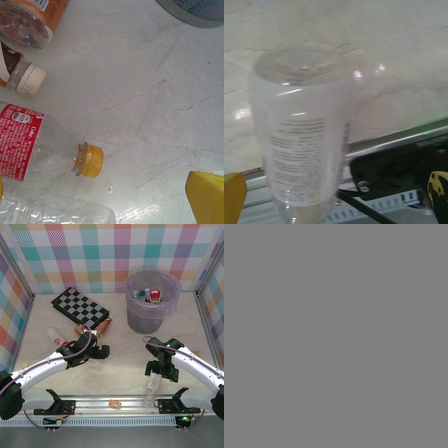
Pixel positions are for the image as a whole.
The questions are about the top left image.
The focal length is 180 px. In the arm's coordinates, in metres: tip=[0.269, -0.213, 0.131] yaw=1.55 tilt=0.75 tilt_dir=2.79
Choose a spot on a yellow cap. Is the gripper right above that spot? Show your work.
Yellow cap: at (90, 160)
Where the gripper would land: (69, 171)
Gap right in the picture ≈ 0.018 m
Gap up in the picture ≈ 0.009 m
Picture right, in the arm's axes = (cos(yaw), sin(yaw)) = (cos(1.55), sin(1.55)) = (0.021, 1.000)
Picture up, in the arm's axes = (-sin(yaw), cos(yaw)) = (-1.000, 0.021)
Move = gap right × picture right + gap up × picture up = 0.018 × (0.021, 1.000) + 0.009 × (-1.000, 0.021) = (-0.009, 0.018) m
Goal = tip + move = (0.269, -0.213) + (-0.009, 0.018) = (0.260, -0.195) m
Length of the move = √((-0.009)² + 0.018²) = 0.02012 m
Lined up (within 0.02 m)? 0.02012 ≥ 0.02, so no
